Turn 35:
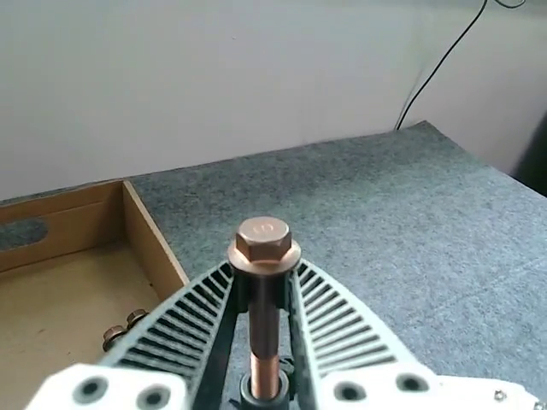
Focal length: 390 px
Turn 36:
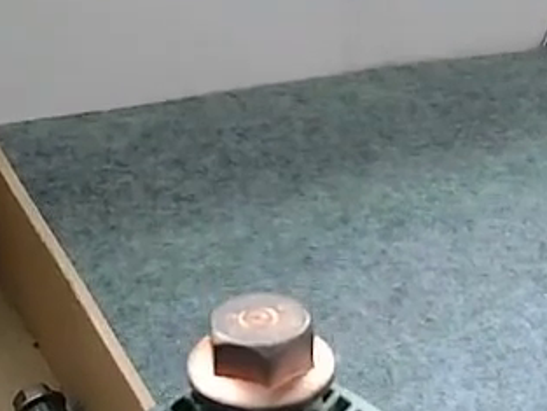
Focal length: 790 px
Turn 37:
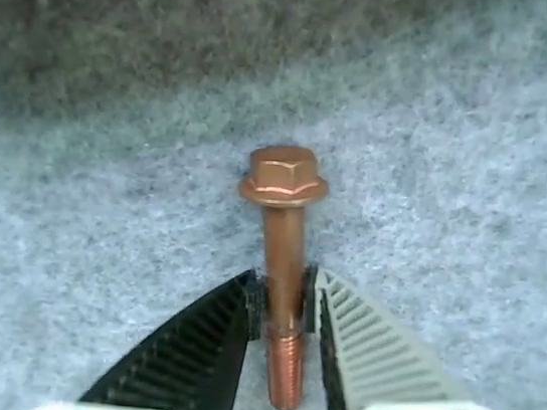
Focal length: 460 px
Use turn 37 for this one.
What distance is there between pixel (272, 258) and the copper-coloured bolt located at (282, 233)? That's roughly 0.8 centimeters.
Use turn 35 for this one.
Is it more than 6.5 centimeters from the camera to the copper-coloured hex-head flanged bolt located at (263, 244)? Yes
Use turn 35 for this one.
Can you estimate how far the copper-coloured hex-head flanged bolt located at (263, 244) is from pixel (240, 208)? Straight line: 32.6 centimeters.
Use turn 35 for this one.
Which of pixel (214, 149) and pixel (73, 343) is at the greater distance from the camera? Looks like pixel (214, 149).
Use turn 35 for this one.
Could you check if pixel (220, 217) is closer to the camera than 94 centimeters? Yes
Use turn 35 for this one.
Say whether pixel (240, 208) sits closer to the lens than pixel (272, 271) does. No
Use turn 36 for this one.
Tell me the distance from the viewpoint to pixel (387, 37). The depth is 59.2 centimeters.
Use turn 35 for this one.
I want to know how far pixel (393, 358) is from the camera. Maybe 7.6 centimeters.
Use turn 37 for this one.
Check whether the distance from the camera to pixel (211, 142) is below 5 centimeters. No
